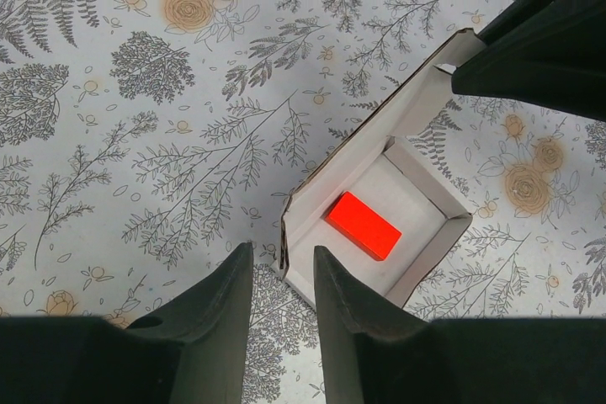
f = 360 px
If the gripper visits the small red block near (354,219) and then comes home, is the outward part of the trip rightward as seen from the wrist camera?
yes
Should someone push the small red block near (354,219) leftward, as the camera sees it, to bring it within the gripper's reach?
yes
